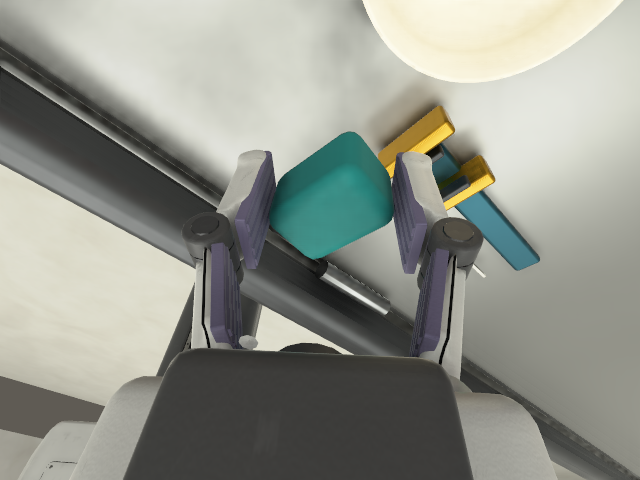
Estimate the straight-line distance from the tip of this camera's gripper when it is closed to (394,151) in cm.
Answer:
13.1

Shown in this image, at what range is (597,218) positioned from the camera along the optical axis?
305 millimetres

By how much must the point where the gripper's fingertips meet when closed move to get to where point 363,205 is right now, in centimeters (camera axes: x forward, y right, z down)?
(-2.2, 1.0, 0.7)

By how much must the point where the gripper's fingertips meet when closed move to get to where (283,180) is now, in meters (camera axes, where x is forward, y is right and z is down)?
(0.000, -0.020, -0.006)

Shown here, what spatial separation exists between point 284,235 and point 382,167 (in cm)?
4.6

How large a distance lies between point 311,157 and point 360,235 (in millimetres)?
36

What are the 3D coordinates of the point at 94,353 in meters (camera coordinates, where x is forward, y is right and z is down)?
(2.578, -1.730, 0.871)

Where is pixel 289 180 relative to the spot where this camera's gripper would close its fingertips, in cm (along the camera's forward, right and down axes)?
(-0.4, -1.7, -0.5)

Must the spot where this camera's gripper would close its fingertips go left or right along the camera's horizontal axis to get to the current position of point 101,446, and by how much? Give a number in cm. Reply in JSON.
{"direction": "left", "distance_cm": 3.7}

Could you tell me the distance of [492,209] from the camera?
0.29 meters

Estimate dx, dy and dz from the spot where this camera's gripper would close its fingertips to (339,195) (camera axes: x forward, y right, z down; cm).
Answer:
(-2.4, 0.1, 0.4)

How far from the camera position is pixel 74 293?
6.567ft

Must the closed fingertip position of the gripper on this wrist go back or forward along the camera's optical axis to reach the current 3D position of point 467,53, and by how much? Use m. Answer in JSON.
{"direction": "forward", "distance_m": 0.060}

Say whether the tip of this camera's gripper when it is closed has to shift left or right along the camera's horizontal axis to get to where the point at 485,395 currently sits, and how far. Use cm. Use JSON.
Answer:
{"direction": "right", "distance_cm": 2.2}

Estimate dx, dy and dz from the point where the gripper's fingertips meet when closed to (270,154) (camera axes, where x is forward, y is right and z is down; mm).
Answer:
(0, -25, -16)

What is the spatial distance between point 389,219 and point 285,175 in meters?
0.05

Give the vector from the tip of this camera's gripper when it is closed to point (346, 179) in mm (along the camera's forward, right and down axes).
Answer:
(-27, 4, -1)

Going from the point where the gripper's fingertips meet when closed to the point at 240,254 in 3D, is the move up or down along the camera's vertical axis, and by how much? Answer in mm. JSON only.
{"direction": "down", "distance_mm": 24}

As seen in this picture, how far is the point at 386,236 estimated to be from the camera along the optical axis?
33.8cm

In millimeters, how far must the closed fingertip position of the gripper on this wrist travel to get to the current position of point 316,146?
149
